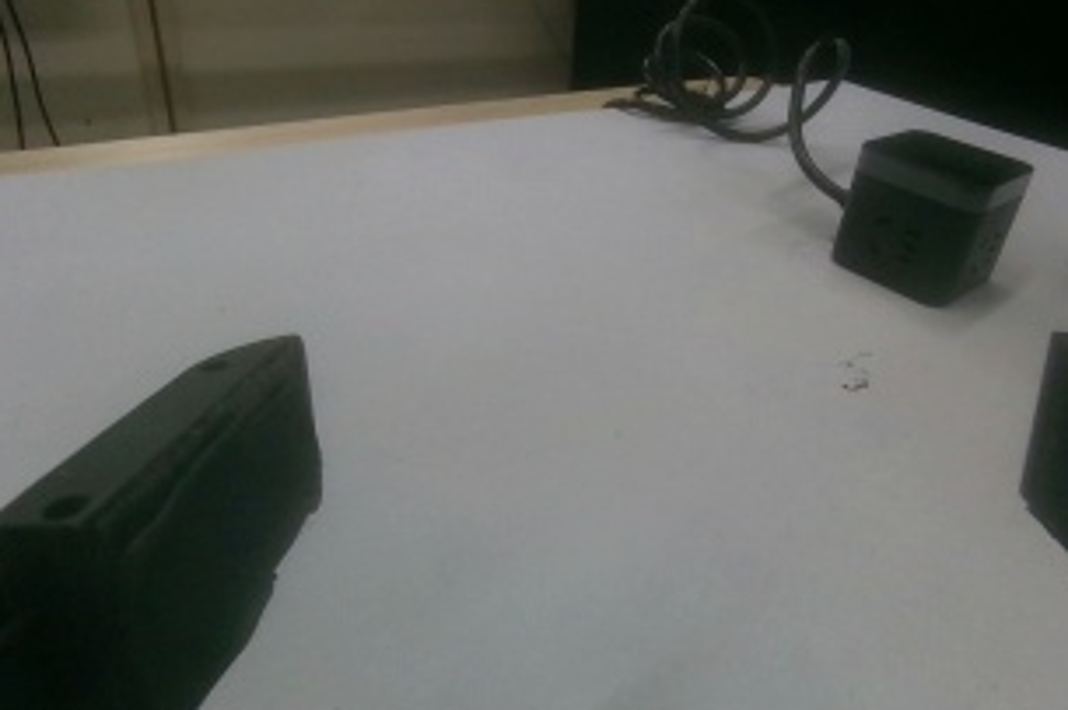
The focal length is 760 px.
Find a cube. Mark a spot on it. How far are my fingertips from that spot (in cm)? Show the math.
Where the fingertips would meet: pixel (664, 358), depth ~ 11.2 cm
Cube: pixel (933, 215), depth ~ 31.3 cm
Forward = object depth - fingertip depth = 31.3 - 11.2 = 20.1 cm
Right of the fingertips ~ 13.1 cm
Down from the fingertips ~ -4.7 cm
Distance = sqrt(forward**2 + right**2 + down**2) = sqrt(20.1**2 + 13.1**2 + (-4.7)**2) = 24.4 cm
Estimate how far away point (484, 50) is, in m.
1.614
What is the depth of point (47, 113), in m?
1.208
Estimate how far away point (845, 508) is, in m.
0.214
